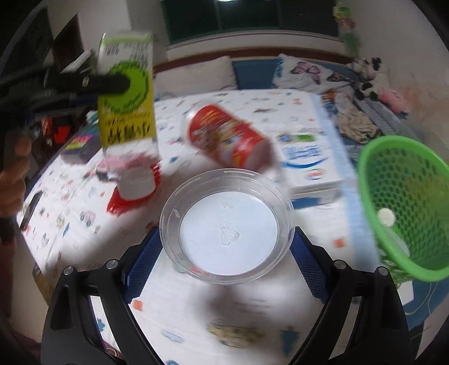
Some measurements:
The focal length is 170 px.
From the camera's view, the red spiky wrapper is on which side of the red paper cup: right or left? left
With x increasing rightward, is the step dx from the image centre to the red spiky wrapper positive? no
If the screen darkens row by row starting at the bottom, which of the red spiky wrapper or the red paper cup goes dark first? the red spiky wrapper
